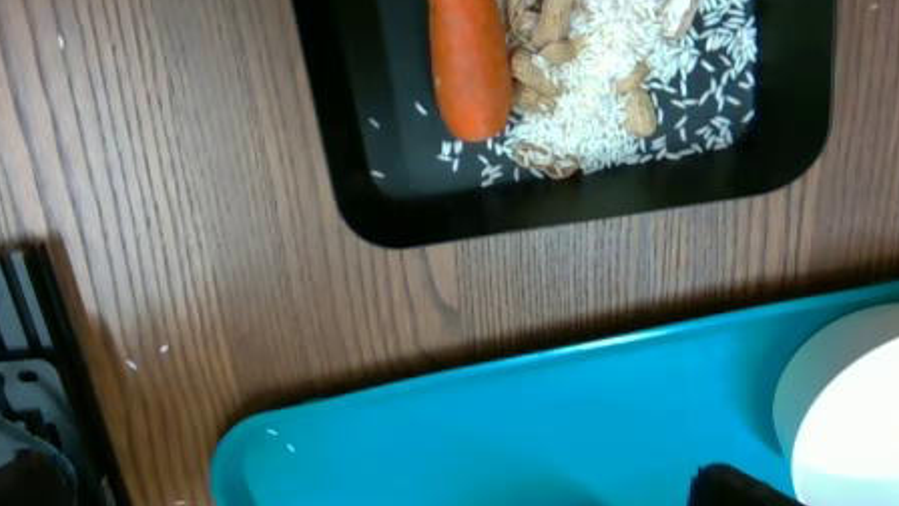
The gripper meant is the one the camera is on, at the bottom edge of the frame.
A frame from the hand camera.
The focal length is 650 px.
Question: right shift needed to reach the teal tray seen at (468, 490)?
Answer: yes

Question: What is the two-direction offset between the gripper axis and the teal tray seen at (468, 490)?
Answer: right 1.9 in, down 7.7 in

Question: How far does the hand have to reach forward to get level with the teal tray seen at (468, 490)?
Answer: 7.5 in

